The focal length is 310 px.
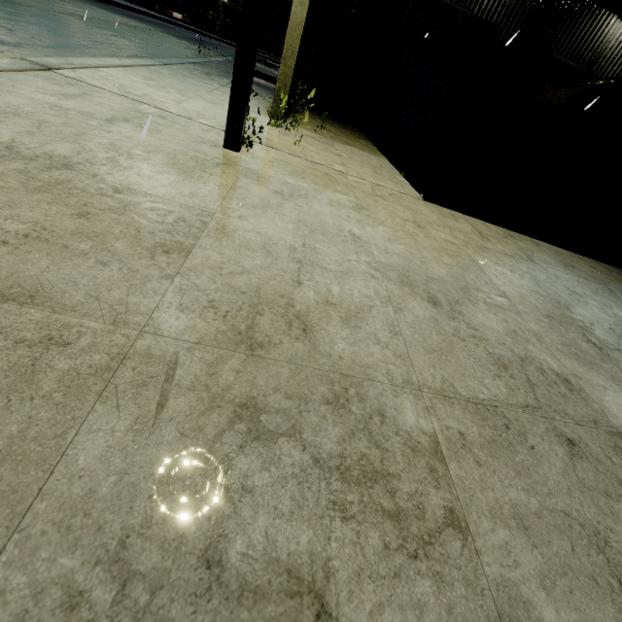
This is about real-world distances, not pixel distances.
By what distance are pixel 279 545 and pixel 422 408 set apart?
822 mm

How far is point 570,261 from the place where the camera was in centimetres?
461

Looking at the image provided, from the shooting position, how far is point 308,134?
19.2 ft

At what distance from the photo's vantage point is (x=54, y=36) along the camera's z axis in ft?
22.5

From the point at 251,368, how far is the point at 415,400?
750 mm

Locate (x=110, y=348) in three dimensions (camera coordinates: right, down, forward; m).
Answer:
(-0.73, 0.14, 1.12)

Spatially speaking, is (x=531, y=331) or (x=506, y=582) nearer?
(x=506, y=582)

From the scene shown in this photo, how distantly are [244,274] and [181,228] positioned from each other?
1.77 ft

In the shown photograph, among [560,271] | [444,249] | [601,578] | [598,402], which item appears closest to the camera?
[601,578]

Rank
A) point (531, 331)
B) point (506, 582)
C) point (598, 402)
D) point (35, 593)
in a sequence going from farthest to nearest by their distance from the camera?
point (531, 331) > point (598, 402) > point (506, 582) > point (35, 593)

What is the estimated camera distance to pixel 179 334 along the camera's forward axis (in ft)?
4.17

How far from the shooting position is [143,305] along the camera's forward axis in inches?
52.4

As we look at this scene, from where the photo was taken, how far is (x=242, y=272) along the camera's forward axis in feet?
5.74

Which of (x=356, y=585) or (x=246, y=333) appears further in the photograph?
(x=246, y=333)

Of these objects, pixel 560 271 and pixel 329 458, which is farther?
pixel 560 271

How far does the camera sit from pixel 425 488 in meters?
1.09

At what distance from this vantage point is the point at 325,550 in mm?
857

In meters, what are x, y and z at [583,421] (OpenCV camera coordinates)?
(1.48, 0.60, 1.69)

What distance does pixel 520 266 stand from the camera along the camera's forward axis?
3.58m

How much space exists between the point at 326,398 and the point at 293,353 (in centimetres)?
26

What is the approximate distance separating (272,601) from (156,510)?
0.36m

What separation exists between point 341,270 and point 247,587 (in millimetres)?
1718

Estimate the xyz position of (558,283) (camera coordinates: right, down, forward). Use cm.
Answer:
(282, -32, 355)
